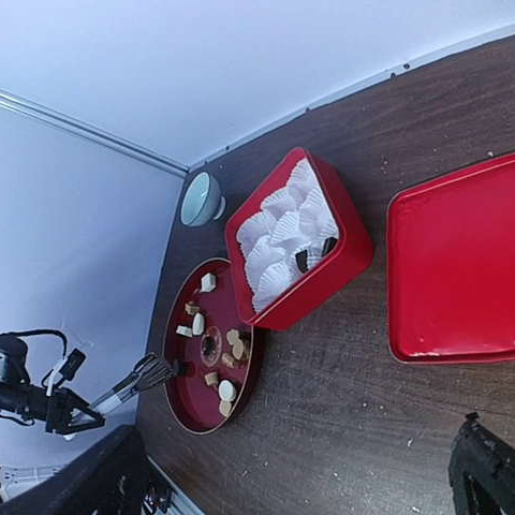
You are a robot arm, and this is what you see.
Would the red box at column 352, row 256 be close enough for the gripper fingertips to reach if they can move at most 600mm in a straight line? Yep.
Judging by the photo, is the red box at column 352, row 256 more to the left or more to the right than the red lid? Left.
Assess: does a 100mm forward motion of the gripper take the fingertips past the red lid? Nope.
